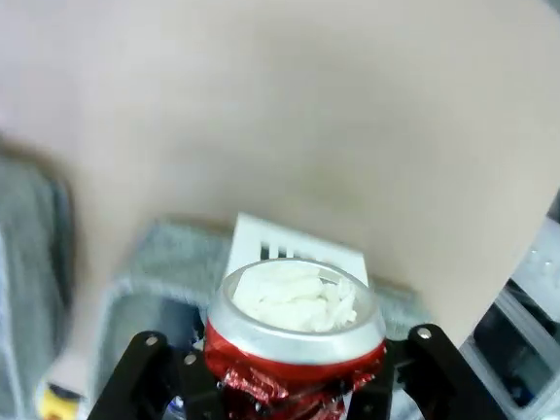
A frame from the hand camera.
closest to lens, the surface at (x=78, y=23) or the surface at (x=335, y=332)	the surface at (x=335, y=332)
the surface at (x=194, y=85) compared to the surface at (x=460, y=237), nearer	the surface at (x=194, y=85)
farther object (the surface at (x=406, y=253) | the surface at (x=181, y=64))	the surface at (x=406, y=253)
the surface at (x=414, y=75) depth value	24 cm
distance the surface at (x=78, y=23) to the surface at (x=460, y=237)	37 cm
